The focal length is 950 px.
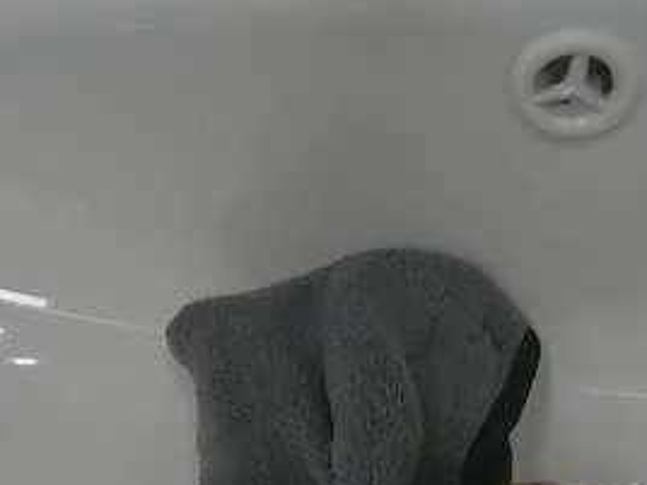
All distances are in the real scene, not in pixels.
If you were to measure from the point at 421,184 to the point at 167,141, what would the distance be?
0.226 feet

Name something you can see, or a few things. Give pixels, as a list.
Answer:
- towel [353,389]

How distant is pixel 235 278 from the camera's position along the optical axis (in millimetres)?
277

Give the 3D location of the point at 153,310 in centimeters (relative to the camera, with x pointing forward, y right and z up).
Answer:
(28.0, -5.1, -2.1)

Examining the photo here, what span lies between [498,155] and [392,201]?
31 millimetres

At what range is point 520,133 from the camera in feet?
0.769

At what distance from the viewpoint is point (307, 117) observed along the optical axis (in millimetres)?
243

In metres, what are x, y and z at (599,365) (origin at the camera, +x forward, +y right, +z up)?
(0.266, 0.079, -0.035)

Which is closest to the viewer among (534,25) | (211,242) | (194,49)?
(534,25)

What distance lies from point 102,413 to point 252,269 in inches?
2.49

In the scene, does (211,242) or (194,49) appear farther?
(211,242)

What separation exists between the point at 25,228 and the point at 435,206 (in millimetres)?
119

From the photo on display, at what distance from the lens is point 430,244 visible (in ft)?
0.855

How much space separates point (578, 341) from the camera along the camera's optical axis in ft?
0.873

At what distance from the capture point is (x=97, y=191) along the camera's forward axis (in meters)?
0.268

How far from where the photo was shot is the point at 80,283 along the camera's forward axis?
28.0 cm

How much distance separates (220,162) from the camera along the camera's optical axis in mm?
256

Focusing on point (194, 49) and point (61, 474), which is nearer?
point (194, 49)
